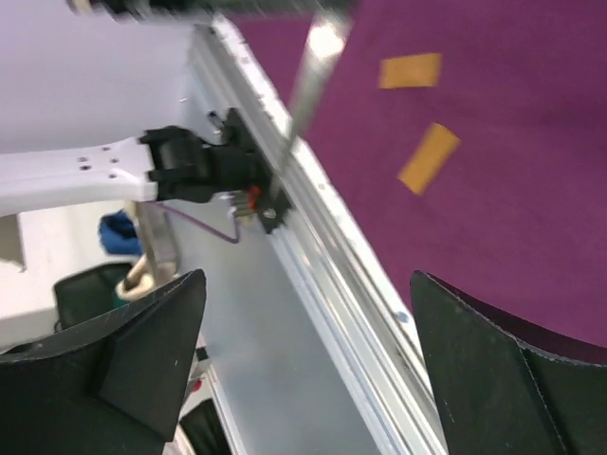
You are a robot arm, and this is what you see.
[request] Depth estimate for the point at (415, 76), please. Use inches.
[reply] Somewhere near 12.0 in.
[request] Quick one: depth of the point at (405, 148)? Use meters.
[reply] Depth: 0.323 m.
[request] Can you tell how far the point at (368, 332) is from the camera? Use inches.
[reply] About 15.7 in from the camera.
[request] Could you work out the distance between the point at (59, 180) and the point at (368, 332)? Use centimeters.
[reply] roughly 35.8 cm
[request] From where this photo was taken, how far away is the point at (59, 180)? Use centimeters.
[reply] That's 37.8 cm.
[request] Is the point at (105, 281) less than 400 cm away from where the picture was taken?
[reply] Yes.
